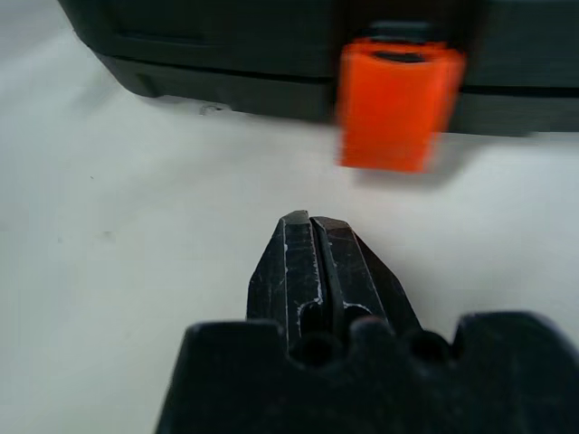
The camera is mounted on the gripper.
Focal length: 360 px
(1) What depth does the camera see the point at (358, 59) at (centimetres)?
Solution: 8.7
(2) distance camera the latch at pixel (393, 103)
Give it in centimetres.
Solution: 9.1
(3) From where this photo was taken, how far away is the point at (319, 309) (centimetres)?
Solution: 6.4
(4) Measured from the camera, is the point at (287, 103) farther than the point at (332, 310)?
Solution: Yes.
